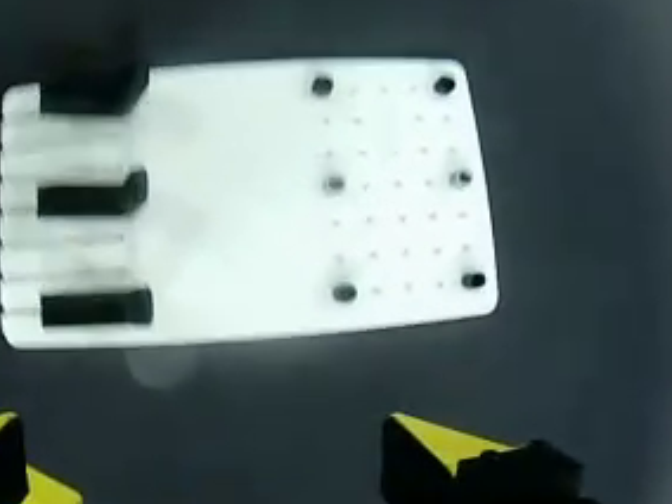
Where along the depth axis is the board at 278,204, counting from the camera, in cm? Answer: ~27.9 cm
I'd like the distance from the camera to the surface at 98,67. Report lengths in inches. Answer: ~10.7 in
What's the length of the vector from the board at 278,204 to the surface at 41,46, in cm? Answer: ~18.9 cm
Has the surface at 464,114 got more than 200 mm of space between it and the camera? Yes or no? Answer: yes
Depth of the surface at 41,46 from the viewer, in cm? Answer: ~26.5 cm
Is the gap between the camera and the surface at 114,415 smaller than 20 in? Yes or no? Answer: yes
